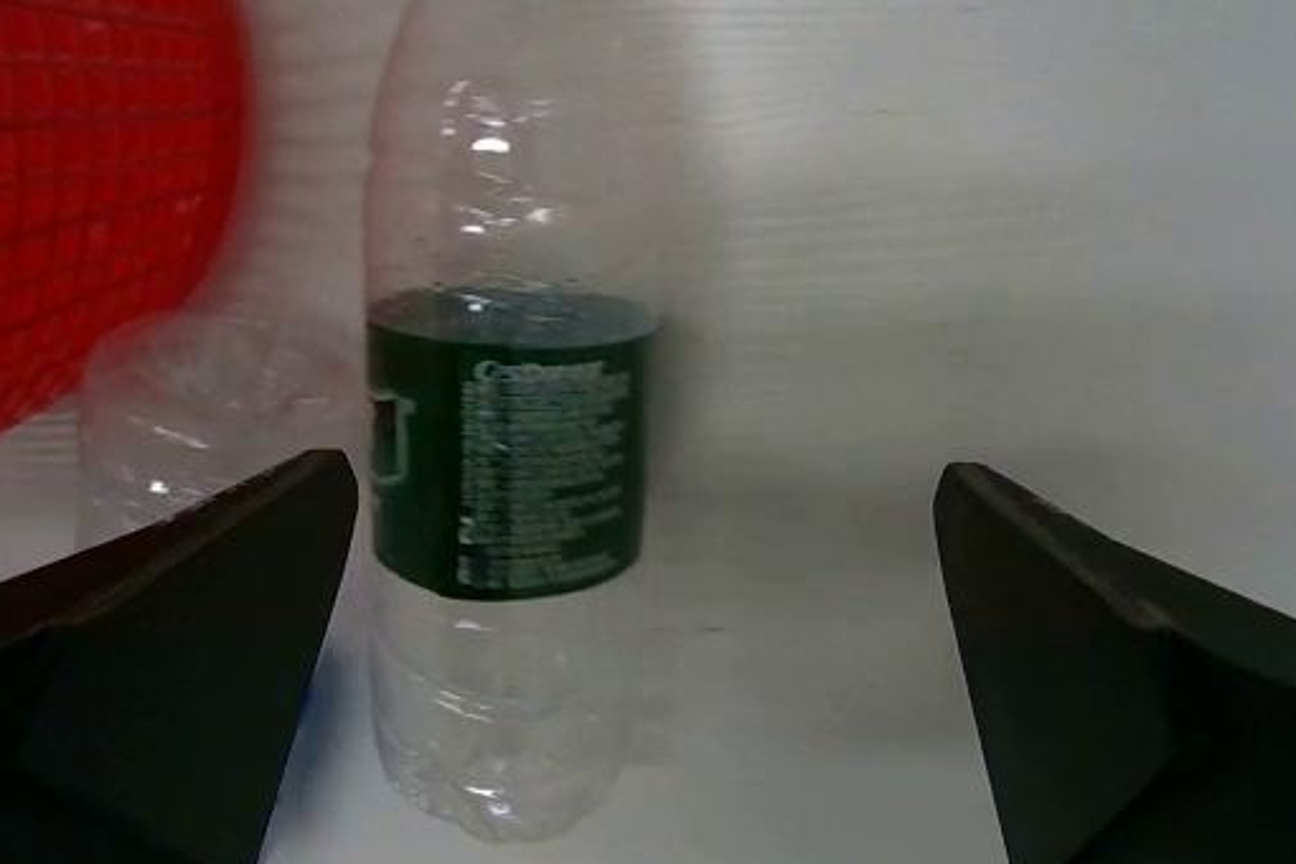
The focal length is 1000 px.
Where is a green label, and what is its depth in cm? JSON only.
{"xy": [506, 395], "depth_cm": 19.3}
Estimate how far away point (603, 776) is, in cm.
23.9
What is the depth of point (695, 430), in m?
0.254
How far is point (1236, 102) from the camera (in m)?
0.214
